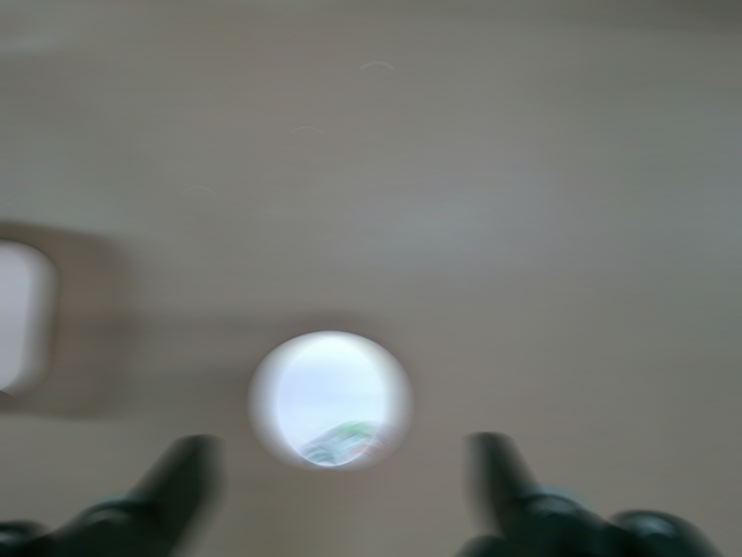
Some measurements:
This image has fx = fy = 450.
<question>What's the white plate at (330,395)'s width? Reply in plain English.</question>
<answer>About 7.3 inches across.</answer>
